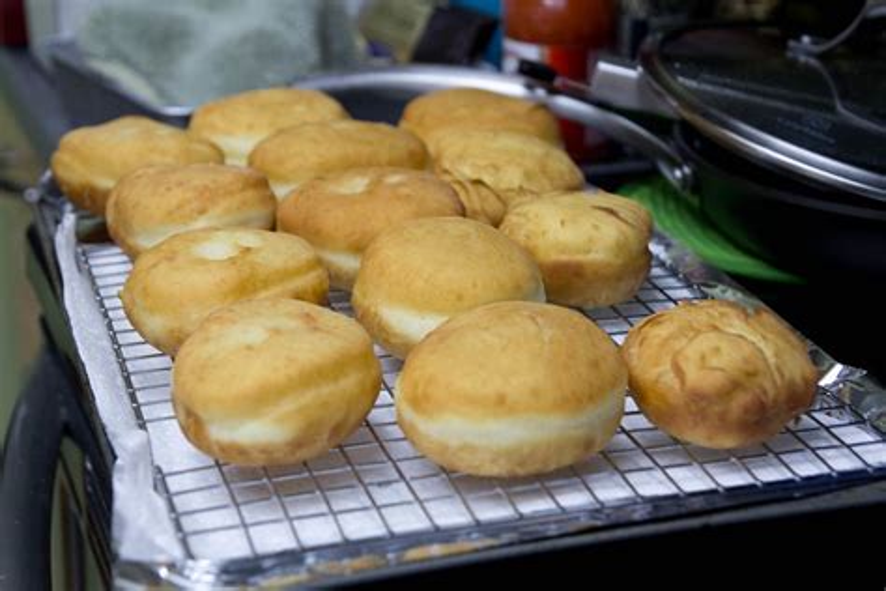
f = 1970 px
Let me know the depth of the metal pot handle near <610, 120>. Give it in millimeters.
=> about 975 millimeters
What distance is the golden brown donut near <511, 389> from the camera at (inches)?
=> about 27.4 inches
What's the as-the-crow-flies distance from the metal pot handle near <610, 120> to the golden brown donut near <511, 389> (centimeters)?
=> about 31.0 centimeters
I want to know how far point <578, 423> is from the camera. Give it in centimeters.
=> about 70.1 centimeters
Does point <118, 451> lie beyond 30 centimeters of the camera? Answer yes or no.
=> yes
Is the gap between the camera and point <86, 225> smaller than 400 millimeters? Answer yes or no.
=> no
